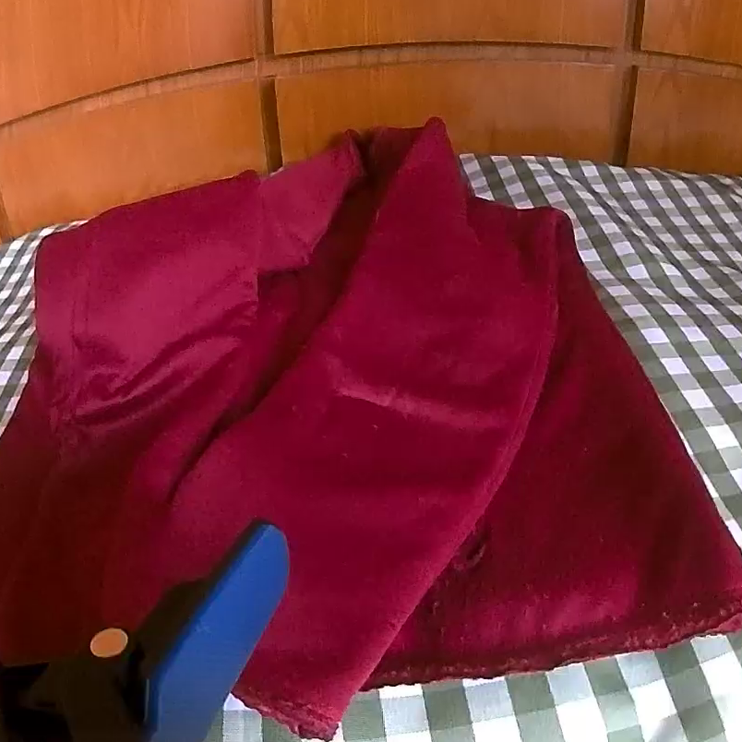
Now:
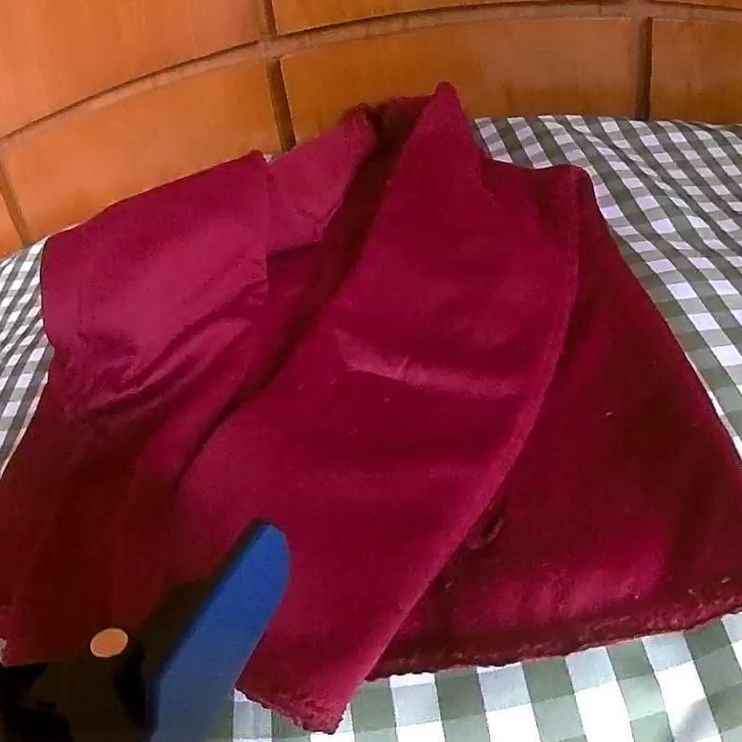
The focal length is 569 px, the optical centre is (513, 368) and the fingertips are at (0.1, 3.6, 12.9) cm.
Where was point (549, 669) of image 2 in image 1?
[532, 684]
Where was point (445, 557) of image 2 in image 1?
[433, 578]
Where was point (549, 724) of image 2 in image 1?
[532, 735]
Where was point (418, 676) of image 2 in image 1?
[408, 687]
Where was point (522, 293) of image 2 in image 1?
[505, 332]
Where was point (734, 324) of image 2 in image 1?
[703, 369]
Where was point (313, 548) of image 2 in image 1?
[307, 566]
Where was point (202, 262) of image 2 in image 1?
[195, 280]
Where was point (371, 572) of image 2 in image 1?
[363, 589]
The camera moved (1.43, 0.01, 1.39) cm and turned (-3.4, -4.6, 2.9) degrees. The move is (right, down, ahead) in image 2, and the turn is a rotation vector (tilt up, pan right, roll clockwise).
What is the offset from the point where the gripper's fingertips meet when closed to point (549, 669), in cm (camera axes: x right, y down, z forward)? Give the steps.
Match in image 1: (532, 684)
Lens distortion: large, but it has little effect on this depth
Without the rotation = (532, 684) rotated by (3.4, 4.6, -2.9) degrees = (591, 641)
Shift in x = 591 - 549 = 42 px
Pixels from centre = 591 - 513 = 78 px
Depth = (focal length * move right - pixels from centre * move ahead) / shift = (569 * 1.43 - 78 * 1.39) / 42 = (813.67 - 108.42) / 42 = 705.25 / 42 = 16.8 cm
Right of the camera ~ 1.2 cm
Down from the camera ~ 9.9 cm
Offset = (right, down, depth) - fingertips = (1.2, 9.9, 16.8) - (0.1, 3.6, 12.9) = (1.1, 6.3, 3.9) cm
Would closing now pinch that exact spot? no
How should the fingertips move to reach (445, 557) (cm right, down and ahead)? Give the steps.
Match in image 1: (433, 578)
Lens distortion: small
Without the rotation = (433, 578) rotated by (3.4, 4.6, -2.9) degrees = (490, 542)
Shift in x = 490 - 445 = 45 px
Pixels from centre = 490 - 513 = -23 px
Depth = (focal length * move right - pixels from centre * move ahead) / shift = (569 * 1.43 - (-23) * 1.39) / 45 = (813.67 - (-31.97)) / 45 = 845.64 / 45 = 18.8 cm
Right of the camera ~ -2.4 cm
Down from the camera ~ 6.5 cm
Offset = (right, down, depth) - fingertips = (-2.4, 6.5, 18.8) - (0.1, 3.6, 12.9) = (-2.5, 2.9, 5.9) cm
Would closing now pinch that exact spot? no
